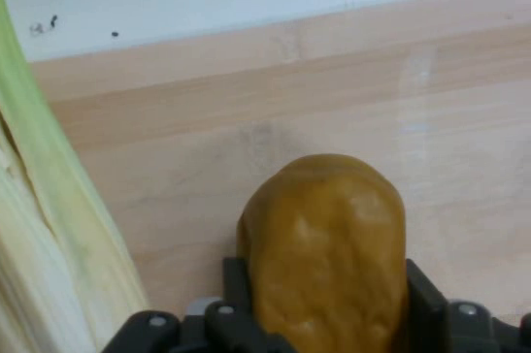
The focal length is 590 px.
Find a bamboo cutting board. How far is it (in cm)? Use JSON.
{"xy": [201, 114], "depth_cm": 25.5}
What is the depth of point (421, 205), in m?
0.24
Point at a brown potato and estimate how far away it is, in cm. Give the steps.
Position in the image: (327, 251)
Opposite edges: (247, 270), (404, 264)
Apparent size = √((404 - 247)² + (270 - 264)²) = 157 px
Physical size ≈ 4.1 cm
Distance = focal length · physical size / apparent size = 590 · 4.1 / 157 = 15.4 cm
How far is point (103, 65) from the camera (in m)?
0.26
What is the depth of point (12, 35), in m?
0.25
